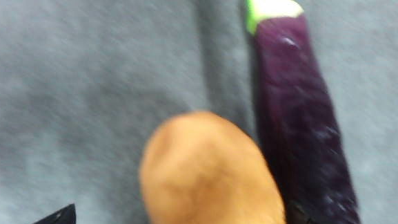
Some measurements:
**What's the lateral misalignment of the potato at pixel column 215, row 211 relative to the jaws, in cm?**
Roughly 1.3cm to the right for the potato at pixel column 215, row 211.

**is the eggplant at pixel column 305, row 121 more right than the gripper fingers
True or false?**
true

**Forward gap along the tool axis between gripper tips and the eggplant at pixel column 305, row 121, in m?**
Something like 0.028m.

